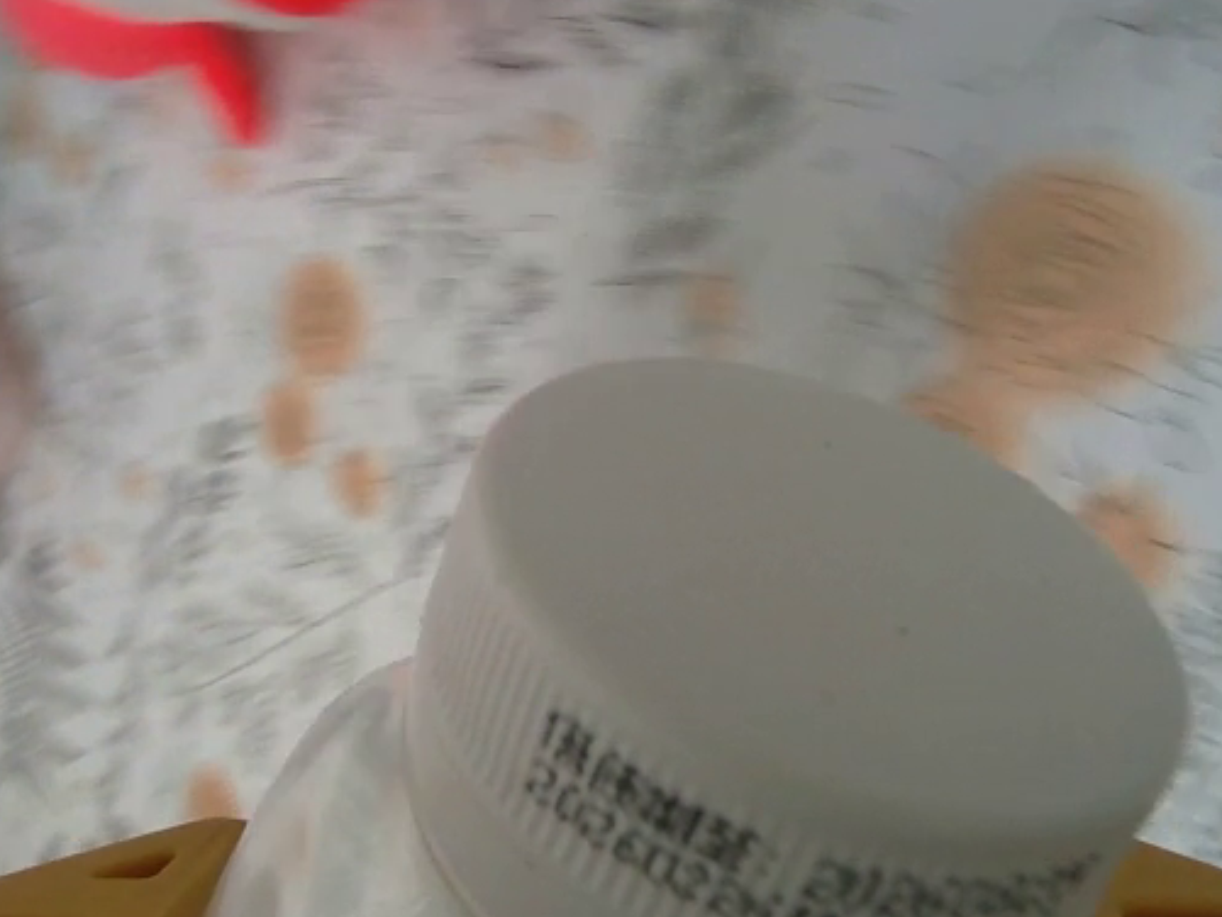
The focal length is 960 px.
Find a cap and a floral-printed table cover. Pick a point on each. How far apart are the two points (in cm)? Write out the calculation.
Cap: at (796, 718), depth ≈ 5.2 cm
Floral-printed table cover: at (1023, 181), depth ≈ 19.2 cm
Offset in the image plane ≈ 10.8 cm
Depth offset = 19.2 − 5.2 = 14.0 cm
Distance = √(offset in the image plane² + depth offset²) = √(10.8² + 14.0²) = 17.7 cm
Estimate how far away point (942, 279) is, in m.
0.204
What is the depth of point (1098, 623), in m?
0.063
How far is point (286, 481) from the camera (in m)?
0.336
